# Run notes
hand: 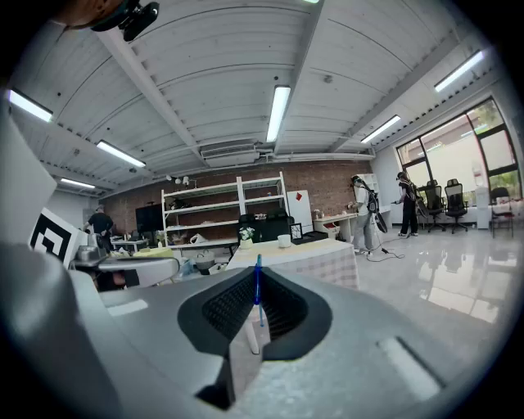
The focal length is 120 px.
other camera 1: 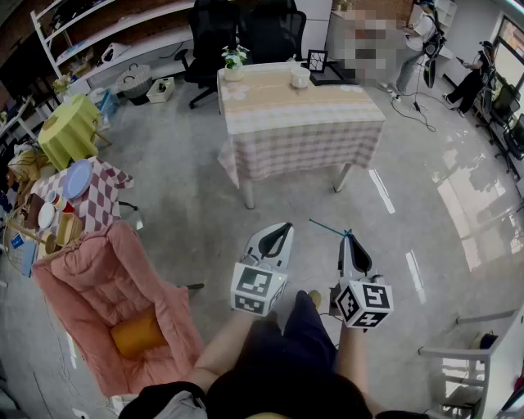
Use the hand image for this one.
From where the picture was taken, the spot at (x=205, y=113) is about 167 cm away.
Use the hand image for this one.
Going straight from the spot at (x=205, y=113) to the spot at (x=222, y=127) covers 48 cm.
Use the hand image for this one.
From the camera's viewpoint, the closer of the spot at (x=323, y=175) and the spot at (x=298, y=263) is the spot at (x=298, y=263).
